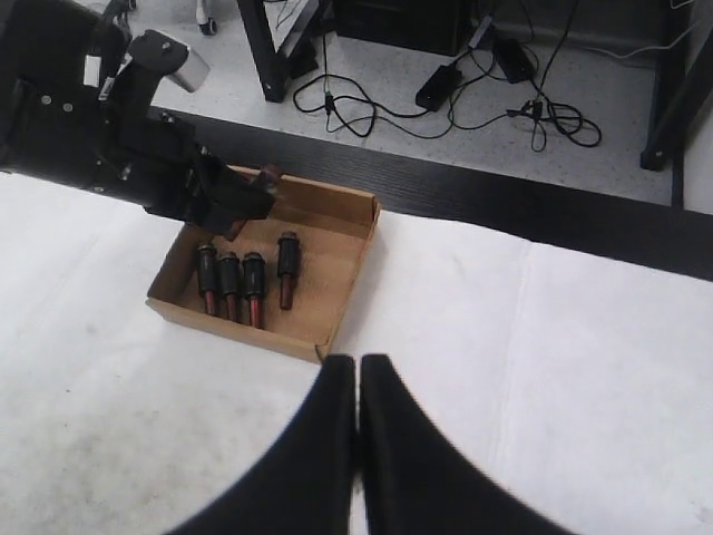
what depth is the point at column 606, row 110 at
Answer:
1547 mm
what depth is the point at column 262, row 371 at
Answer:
451 mm
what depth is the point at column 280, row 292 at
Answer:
489 mm
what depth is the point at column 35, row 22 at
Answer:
301 mm
